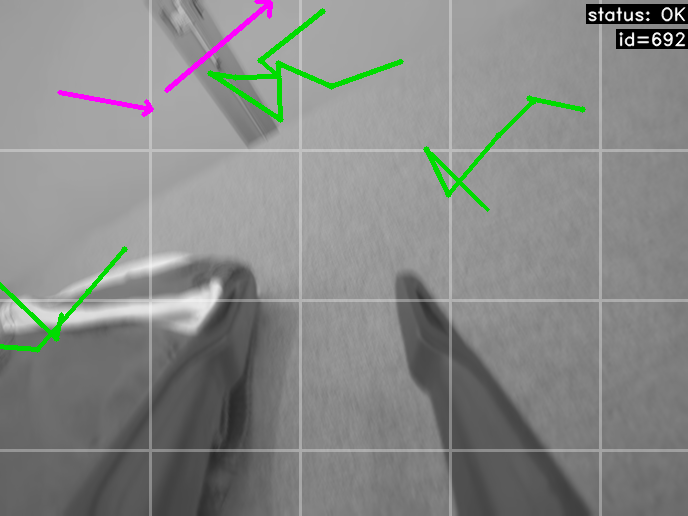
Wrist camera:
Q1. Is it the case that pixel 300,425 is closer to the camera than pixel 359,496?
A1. no

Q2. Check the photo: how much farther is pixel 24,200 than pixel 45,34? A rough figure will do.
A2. Roughly 150 mm farther from the camera.

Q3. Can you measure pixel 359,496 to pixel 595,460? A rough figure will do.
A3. I'd say 74 mm.

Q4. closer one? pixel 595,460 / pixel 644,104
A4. Pixel 595,460 is closer to the camera.

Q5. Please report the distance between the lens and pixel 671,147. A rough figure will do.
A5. It's roughly 159 mm from the lens.

